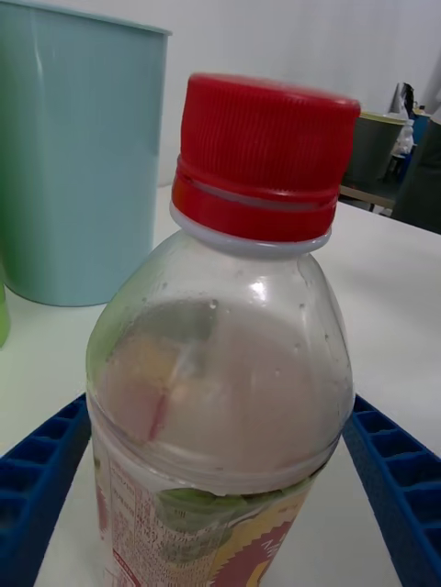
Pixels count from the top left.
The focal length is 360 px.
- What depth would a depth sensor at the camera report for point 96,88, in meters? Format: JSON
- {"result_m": 0.240}
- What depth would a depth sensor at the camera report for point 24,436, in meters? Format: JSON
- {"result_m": 0.220}
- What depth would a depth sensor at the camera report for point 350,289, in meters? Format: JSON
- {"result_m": 0.437}
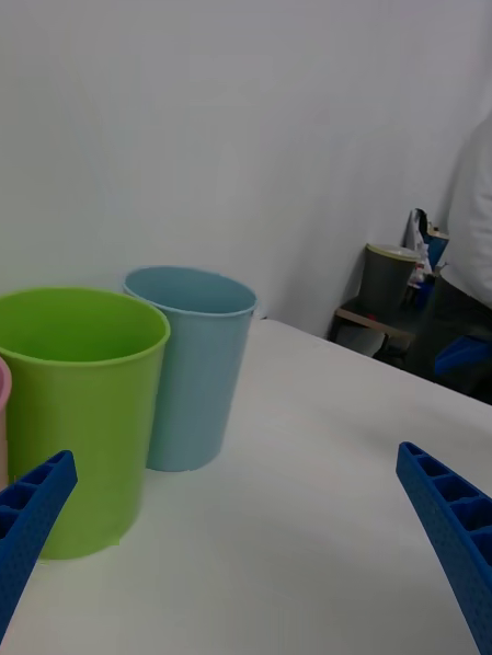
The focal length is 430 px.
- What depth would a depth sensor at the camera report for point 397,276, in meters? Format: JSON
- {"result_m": 1.649}
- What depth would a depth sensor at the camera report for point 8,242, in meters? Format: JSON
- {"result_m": 0.445}
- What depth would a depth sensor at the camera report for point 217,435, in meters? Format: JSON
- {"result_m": 0.558}
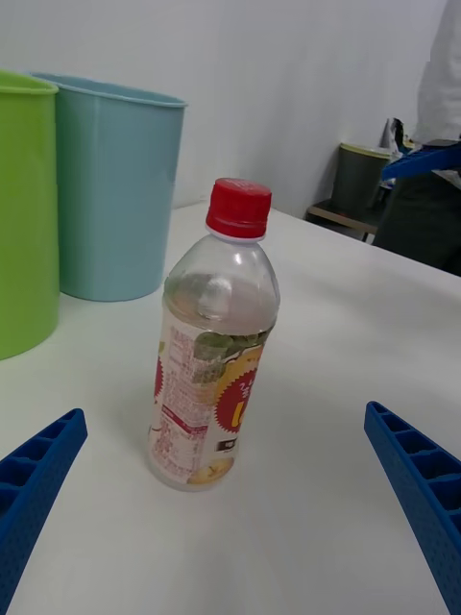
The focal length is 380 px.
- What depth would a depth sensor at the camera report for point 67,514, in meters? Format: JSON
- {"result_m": 0.239}
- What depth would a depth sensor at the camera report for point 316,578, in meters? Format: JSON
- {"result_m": 0.229}
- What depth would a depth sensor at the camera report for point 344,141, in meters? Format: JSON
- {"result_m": 1.529}
